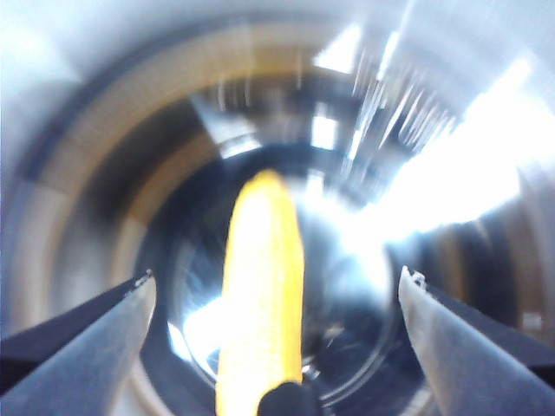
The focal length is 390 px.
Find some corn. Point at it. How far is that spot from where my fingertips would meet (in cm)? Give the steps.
Where the fingertips would meet: at (284, 282), depth ≈ 13.4 cm
Corn: at (264, 256), depth ≈ 18.6 cm
Ahead = object depth - fingertip depth = 18.6 - 13.4 = 5.2 cm
Right of the fingertips ≈ -0.9 cm
Down from the fingertips ≈ -0.2 cm
Distance = sqrt(ahead^2 + right^2 + down^2) = sqrt(5.2^2 + (-0.9)^2 + (-0.2)^2) = 5.3 cm
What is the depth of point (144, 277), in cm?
11.8
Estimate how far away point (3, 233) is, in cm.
16.0
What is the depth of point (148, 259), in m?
0.237
